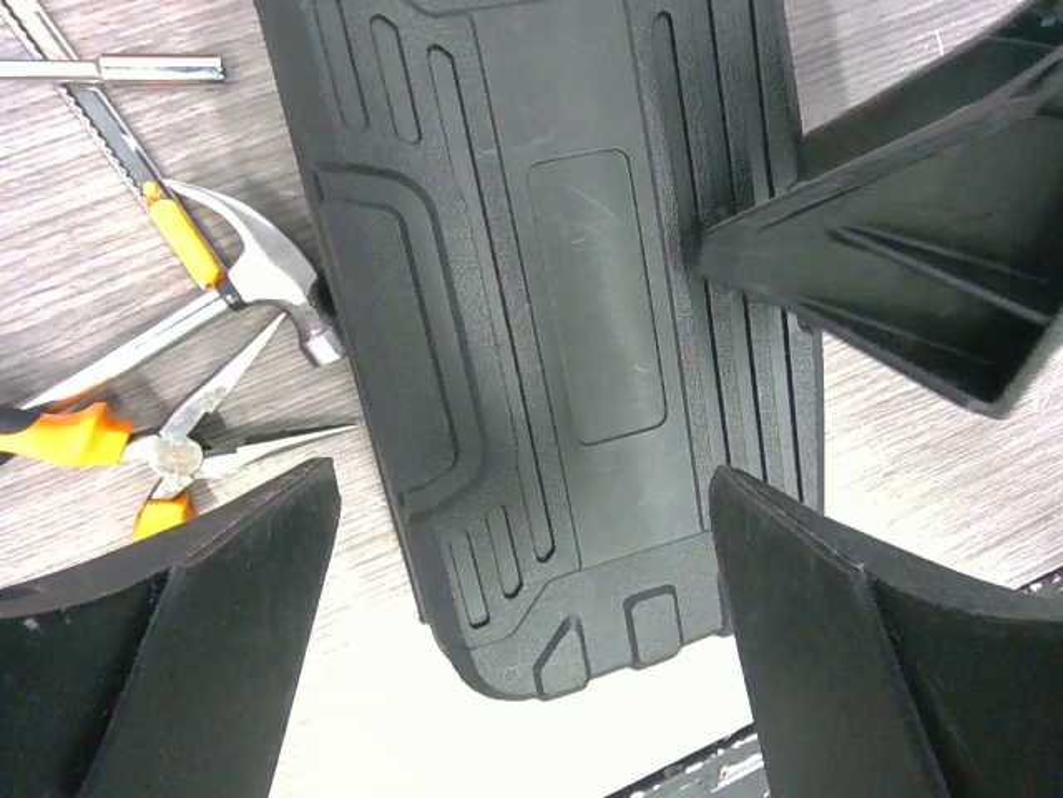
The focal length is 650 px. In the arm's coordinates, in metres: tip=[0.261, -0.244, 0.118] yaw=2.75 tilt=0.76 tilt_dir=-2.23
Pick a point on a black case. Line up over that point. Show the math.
Black case: at (519, 165)
Going straight down, the gripper lands at: (491, 441)
Gap right in the image: about 0.007 m
Gap up in the image: about 0.075 m
Image right, in the arm's axes = (cos(yaw), sin(yaw)) = (cos(2.75), sin(2.75)) = (-0.924, 0.382)
Image up, in the arm's axes = (-sin(yaw), cos(yaw)) = (-0.382, -0.924)
Move = gap right * image right + gap up * image up = 0.007 * (-0.924, 0.382) + 0.075 * (-0.382, -0.924) = (-0.035, -0.067) m
Goal = tip + move = (0.261, -0.244) + (-0.035, -0.067) = (0.226, -0.311) m
Length of the move = sqrt((-0.035)^2 + (-0.067)^2) = 0.076 m
Lined up before moving (within 0.02 m)? 0.076 >= 0.02, so no
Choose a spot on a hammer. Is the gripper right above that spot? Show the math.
Hammer: at (271, 273)
Going straight down, the gripper lands at: (491, 441)
Gap right in the image: about -0.063 m
Gap up in the image: about 0.047 m
Image right, in the arm's axes = (cos(yaw), sin(yaw)) = (cos(2.75), sin(2.75)) = (-0.924, 0.382)
Image up, in the arm's axes = (-sin(yaw), cos(yaw)) = (-0.382, -0.924)
Move = gap right * image right + gap up * image up = -0.063 * (-0.924, 0.382) + 0.047 * (-0.382, -0.924) = (0.040, -0.067) m
Goal = tip + move = (0.261, -0.244) + (0.040, -0.067) = (0.301, -0.311) m
Length of the move = sqrt(0.040^2 + (-0.067)^2) = 0.078 m
Lined up (within 0.02 m)? 0.078 >= 0.02, so no
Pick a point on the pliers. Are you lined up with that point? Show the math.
Pliers: at (90, 436)
Going straight down, the gripper lands at: (491, 441)
Gap right in the image: about -0.116 m
Gap up in the image: about -0.002 m
Image right, in the arm's axes = (cos(yaw), sin(yaw)) = (cos(2.75), sin(2.75)) = (-0.924, 0.382)
Image up, in the arm's axes = (-sin(yaw), cos(yaw)) = (-0.382, -0.924)
Move = gap right * image right + gap up * image up = -0.116 * (-0.924, 0.382) + (-0.002) * (-0.382, -0.924) = (0.108, -0.042) m
Goal = tip + move = (0.261, -0.244) + (0.108, -0.042) = (0.369, -0.286) m
Length of the move = sqrt(0.108^2 + (-0.042)^2) = 0.116 m
Lined up (within 0.02 m)? 0.116 >= 0.02, so no
